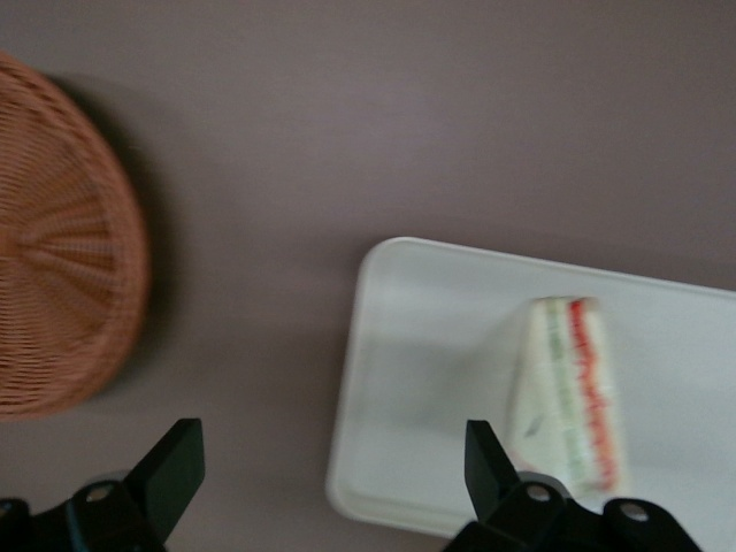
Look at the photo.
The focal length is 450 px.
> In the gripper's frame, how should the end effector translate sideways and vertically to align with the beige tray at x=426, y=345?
5.9 centimeters right / 3.5 centimeters down.
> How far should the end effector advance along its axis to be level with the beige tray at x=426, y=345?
20.5 centimeters.
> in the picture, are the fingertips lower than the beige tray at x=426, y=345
Yes.
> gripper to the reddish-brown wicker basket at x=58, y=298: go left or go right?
Left.
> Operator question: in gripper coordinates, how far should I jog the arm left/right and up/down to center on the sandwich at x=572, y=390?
16.2 centimeters right / 5.5 centimeters down.
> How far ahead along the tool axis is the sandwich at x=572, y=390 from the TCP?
15.8 centimeters.
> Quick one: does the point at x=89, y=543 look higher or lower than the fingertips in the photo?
Lower.
